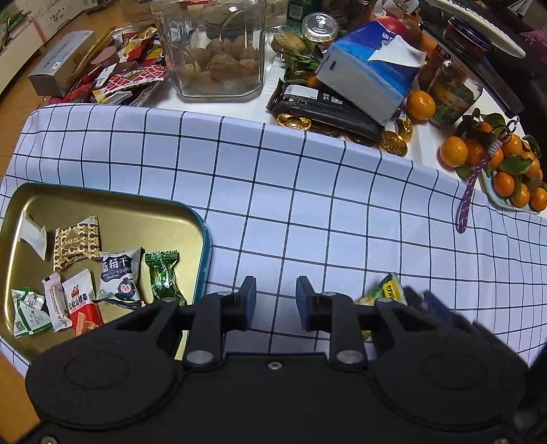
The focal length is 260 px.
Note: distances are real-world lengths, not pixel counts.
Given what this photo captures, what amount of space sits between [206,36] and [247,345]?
0.312m

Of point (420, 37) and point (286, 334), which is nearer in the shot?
point (286, 334)

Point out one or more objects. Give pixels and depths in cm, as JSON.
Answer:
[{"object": "checked desk cloth", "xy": [307, 191], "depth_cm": 26.0}]

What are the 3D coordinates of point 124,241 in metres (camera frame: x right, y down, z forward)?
(-0.159, 0.020, 0.233)

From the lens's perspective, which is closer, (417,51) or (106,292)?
(106,292)

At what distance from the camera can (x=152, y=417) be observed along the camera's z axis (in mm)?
37

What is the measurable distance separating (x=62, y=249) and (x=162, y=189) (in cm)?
13.7

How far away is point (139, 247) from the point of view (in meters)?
0.224

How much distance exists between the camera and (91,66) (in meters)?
0.269

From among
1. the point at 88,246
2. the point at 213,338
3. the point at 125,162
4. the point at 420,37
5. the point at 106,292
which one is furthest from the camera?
the point at 420,37

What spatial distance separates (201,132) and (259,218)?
0.105m

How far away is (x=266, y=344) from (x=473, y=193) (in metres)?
0.321

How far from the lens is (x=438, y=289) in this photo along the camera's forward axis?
0.778 ft

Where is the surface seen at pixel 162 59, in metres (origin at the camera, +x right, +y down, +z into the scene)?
(-0.169, -0.242, 0.295)

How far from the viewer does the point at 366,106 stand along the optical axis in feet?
0.865

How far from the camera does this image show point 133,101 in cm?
25.8

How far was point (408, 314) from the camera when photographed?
81 mm

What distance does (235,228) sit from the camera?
24.8 cm
